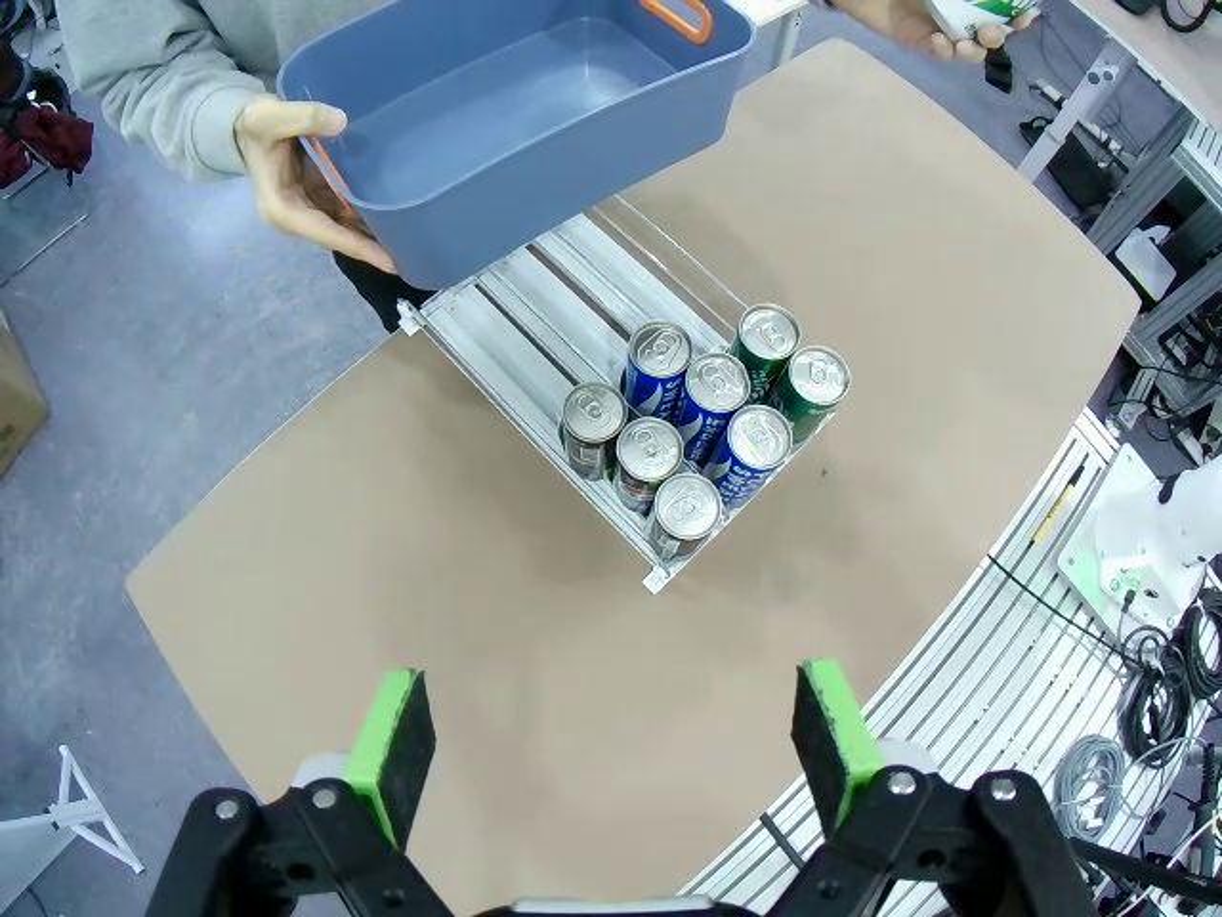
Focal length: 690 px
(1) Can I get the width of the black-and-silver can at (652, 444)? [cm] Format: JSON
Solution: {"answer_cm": 4.7}
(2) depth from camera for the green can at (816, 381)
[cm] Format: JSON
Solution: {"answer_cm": 53.3}
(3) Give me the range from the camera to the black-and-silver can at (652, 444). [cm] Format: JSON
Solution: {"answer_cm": 52.9}
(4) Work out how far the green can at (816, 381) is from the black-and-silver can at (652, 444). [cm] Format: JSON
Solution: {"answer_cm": 14.2}
